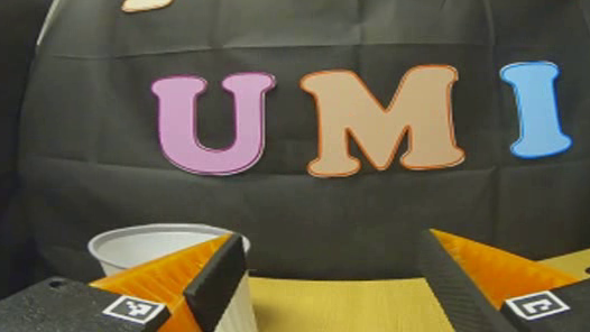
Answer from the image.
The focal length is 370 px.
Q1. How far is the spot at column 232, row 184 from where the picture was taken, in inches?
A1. 25.2 inches

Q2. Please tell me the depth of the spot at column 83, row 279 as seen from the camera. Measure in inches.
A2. 29.5 inches

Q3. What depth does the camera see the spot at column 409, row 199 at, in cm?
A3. 60.3 centimetres

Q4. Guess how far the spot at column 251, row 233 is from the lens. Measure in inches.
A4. 25.6 inches

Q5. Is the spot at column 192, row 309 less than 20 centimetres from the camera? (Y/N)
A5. Y

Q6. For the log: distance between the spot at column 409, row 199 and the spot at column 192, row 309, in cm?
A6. 55.7 centimetres

